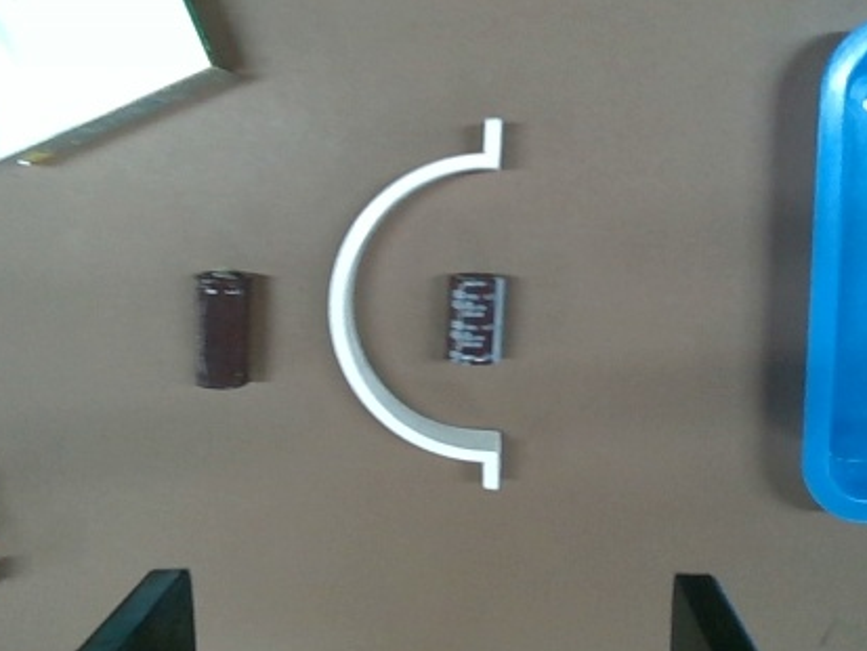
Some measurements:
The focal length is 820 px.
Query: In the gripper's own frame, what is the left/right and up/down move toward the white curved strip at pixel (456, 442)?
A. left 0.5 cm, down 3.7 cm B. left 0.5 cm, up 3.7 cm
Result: A
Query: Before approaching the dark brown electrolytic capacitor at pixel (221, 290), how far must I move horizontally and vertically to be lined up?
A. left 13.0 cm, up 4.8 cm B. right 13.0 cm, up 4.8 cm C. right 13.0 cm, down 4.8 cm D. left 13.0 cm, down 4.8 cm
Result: A
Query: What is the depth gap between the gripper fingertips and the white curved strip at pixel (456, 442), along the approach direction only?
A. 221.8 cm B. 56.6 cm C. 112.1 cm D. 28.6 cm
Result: D
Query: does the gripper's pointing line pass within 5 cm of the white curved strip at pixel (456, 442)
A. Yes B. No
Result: A
